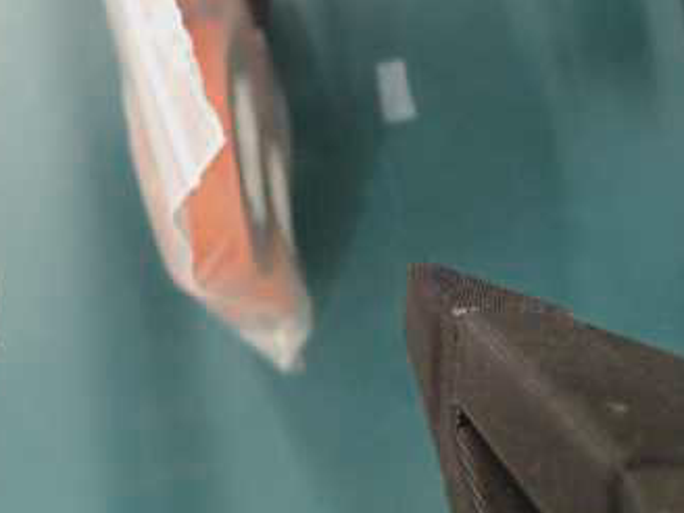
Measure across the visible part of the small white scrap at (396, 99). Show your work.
Physical size: about 1.9 cm
Opposite edges: (389, 61), (401, 123)
Apparent size = sqrt((401 - 389)^2 + (123 - 61)^2) = 63 px
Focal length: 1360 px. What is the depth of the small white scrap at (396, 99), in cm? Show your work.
Distance from the camera = focal length * physical size / apparent size = 1360 * 1.9 / 63 = 41.0 cm
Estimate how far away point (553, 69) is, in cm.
39.2
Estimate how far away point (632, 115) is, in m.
0.386
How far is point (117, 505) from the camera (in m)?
0.383
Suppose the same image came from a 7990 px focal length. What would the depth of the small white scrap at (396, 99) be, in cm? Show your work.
Distance from the camera = focal length * physical size / apparent size = 7990 * 1.9 / 63 = 241.0 cm
